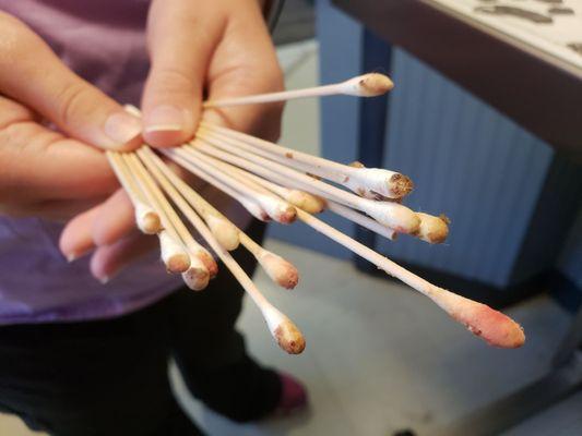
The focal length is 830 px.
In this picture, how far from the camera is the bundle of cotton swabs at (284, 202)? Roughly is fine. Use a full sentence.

The bundle of cotton swabs at (284, 202) lies at roughly 221 mm from the camera.

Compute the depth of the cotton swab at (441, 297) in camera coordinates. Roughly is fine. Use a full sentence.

The cotton swab at (441, 297) is at a depth of 192 mm.

